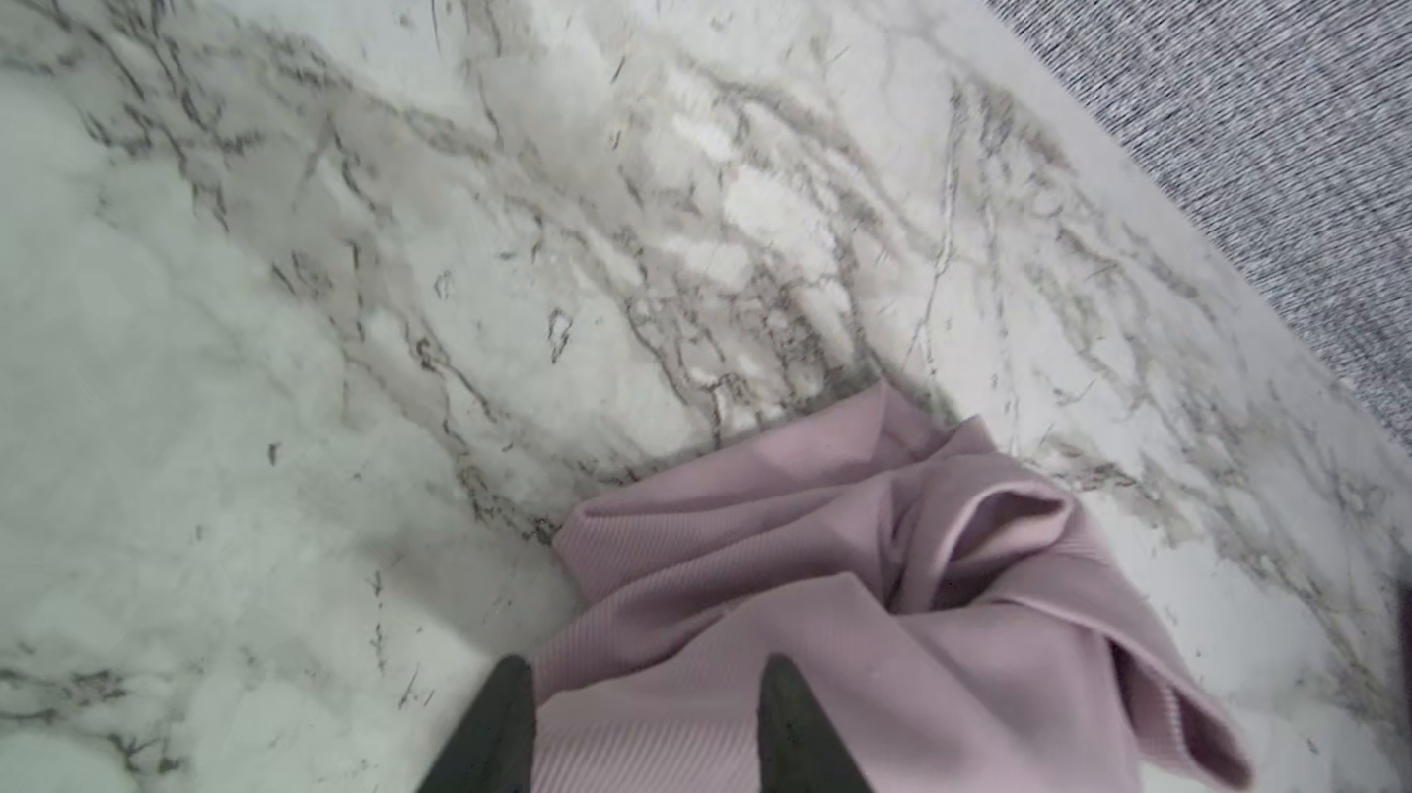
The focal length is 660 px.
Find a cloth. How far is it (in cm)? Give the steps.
Pixel: (846, 581)
Endpoints: (554, 639), (1170, 639)
Size in the image = 1170 − 554 = 616 px
Actual size ≈ 16.4 cm
Depth = focal length × actual size ÷ size in the image = 660 × 16.4 ÷ 616 = 17.6 cm
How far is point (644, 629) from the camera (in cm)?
17.6
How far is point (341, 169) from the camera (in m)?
0.192
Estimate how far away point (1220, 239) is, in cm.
50.4
